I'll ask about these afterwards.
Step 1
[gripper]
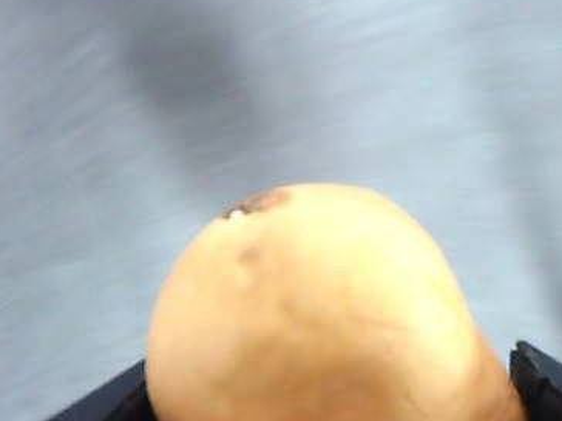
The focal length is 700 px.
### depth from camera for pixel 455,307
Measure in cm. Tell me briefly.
Its depth is about 10.2 centimeters.

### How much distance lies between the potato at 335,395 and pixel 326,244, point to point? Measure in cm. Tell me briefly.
Roughly 2.1 centimeters.

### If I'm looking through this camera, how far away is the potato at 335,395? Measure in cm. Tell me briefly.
About 9.1 centimeters from the camera.

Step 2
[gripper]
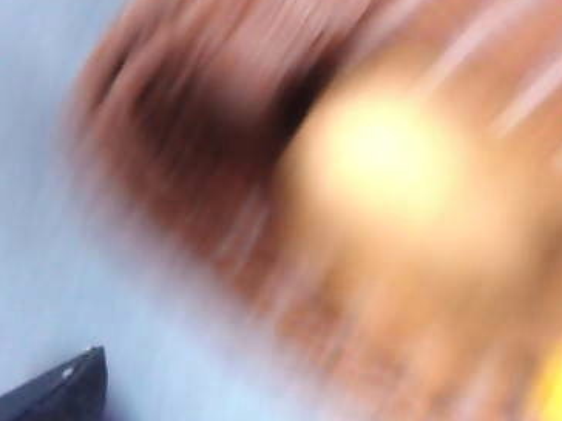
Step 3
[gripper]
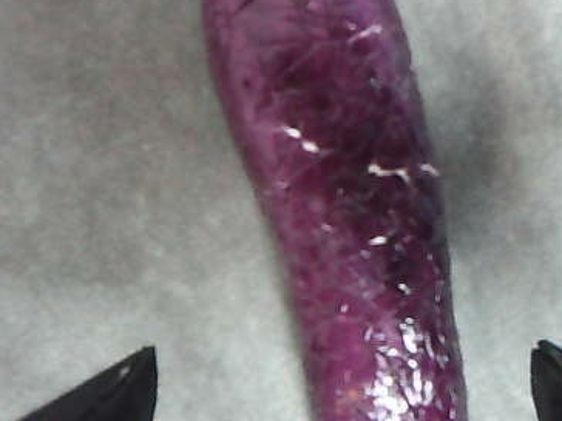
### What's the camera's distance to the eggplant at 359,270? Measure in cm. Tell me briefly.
Approximately 12.1 centimeters.

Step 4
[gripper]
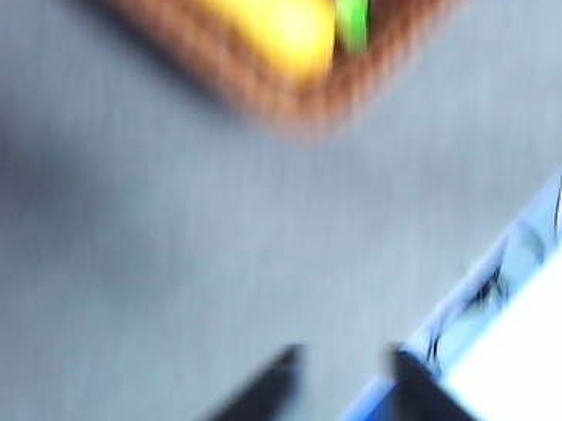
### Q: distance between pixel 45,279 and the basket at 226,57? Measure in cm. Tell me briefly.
About 15.1 centimeters, straight-line.

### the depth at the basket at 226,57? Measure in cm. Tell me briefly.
Roughly 38.3 centimeters from the viewpoint.

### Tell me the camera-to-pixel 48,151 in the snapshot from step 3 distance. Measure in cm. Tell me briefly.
Approximately 15.7 centimeters.

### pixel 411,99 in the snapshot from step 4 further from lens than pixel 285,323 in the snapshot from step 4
yes

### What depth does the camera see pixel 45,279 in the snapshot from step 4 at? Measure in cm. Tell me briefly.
The camera is 37.9 centimeters from pixel 45,279 in the snapshot from step 4.

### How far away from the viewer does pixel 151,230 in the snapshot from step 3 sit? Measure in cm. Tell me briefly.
It's about 15.8 centimeters away.

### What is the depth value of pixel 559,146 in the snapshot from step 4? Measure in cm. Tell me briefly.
Looks like 47.6 centimeters.

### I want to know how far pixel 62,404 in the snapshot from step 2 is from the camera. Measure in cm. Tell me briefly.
I'd estimate 10.0 centimeters.

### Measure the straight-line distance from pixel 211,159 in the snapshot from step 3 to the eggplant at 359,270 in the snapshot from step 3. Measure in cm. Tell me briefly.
I get 5.1 centimeters.

